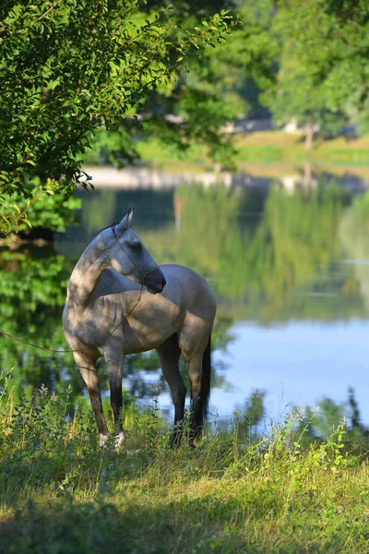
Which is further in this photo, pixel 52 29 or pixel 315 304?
pixel 315 304

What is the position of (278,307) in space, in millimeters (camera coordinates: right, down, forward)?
(2023, 648, 44719)

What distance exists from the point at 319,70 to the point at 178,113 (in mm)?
7335

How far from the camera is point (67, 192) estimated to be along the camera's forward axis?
19094 millimetres

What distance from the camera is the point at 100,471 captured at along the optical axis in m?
16.6

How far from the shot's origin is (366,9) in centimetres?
4150

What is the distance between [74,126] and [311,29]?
31.9m

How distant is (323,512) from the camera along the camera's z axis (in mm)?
15672

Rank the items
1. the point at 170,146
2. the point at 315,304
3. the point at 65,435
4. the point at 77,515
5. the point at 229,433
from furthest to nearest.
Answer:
the point at 170,146 → the point at 315,304 → the point at 229,433 → the point at 65,435 → the point at 77,515

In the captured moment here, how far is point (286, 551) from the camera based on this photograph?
551 inches

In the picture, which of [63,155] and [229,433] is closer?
[63,155]

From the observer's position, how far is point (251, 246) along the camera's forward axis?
66687 mm

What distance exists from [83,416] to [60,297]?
827 inches

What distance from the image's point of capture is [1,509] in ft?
46.9

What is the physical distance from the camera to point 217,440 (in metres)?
20.0

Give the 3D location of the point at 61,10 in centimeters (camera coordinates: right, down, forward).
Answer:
(-105, -228, 1770)

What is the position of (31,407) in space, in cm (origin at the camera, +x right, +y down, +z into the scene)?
(-148, 127, 2012)

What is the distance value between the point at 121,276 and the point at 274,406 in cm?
733

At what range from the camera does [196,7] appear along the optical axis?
5516 cm

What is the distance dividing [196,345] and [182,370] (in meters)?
11.7

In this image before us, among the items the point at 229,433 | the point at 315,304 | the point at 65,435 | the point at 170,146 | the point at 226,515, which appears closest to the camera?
the point at 226,515

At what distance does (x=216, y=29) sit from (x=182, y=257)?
40.3 meters
